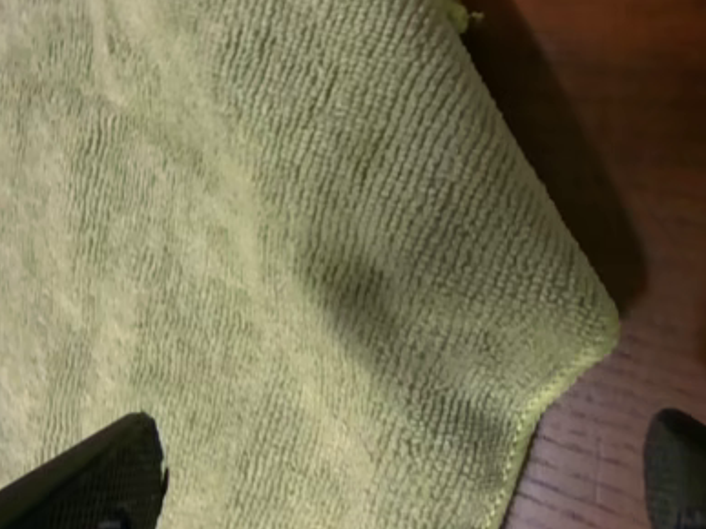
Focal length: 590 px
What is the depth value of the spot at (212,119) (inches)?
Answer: 5.0 inches
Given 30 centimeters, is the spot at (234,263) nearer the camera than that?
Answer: yes
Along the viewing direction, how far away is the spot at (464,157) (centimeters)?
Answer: 10.0 centimeters
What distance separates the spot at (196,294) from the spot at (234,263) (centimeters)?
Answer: 1.9 centimeters
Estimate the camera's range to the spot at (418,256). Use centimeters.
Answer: 10.6 centimeters
